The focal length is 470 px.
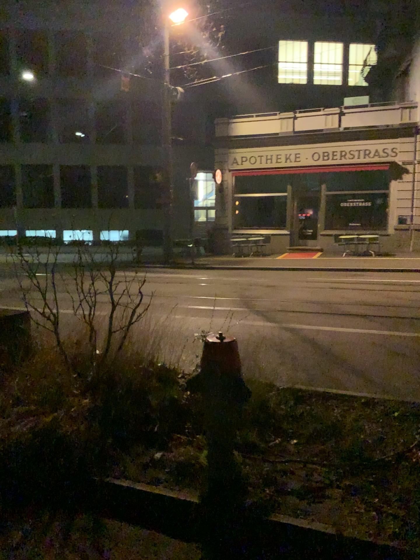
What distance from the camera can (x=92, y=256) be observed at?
3.48 metres

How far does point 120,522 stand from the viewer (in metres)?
2.33

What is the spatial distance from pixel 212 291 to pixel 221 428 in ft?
4.38

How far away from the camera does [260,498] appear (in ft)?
7.61

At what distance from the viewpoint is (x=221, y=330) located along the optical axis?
3537mm

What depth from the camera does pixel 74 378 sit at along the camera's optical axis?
3.44 metres

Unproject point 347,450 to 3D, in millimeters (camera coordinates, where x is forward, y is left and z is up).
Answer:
(2693, -801, -1020)

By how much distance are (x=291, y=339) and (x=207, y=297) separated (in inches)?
27.8

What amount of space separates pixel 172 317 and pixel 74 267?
0.85m

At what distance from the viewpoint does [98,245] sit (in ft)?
11.2

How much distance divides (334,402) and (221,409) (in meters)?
1.20

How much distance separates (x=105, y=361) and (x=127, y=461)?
0.99 metres

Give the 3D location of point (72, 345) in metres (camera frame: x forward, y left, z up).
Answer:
(3.80, 1.11, -0.58)

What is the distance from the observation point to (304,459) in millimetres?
2631

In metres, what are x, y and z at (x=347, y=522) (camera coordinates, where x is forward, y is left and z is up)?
(2.15, -0.64, -1.15)

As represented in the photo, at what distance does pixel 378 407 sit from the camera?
3145mm

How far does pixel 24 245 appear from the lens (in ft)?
10.7
